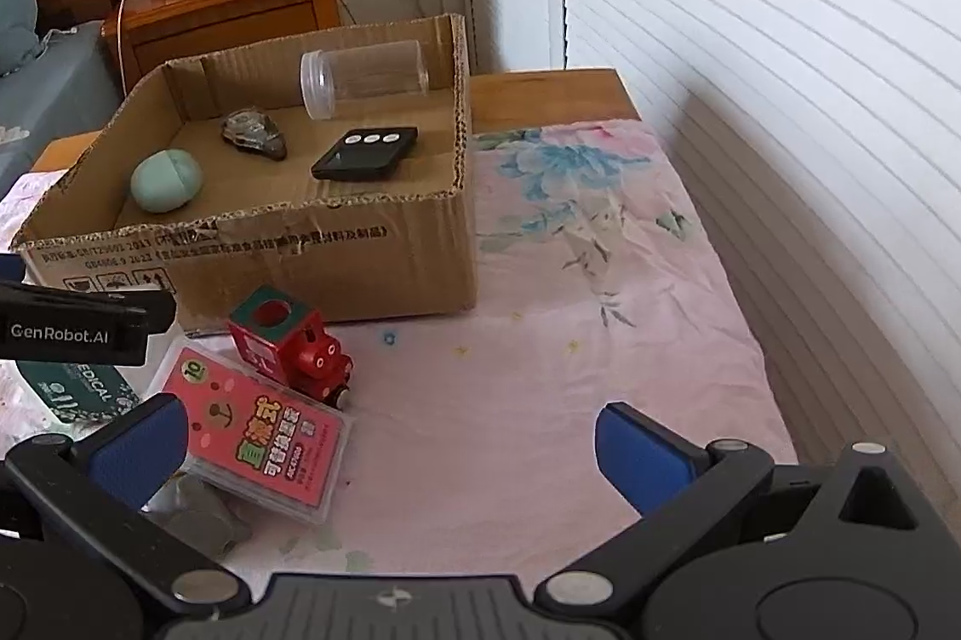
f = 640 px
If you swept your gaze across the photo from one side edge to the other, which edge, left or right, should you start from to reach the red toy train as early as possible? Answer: Left
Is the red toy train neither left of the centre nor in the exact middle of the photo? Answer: No
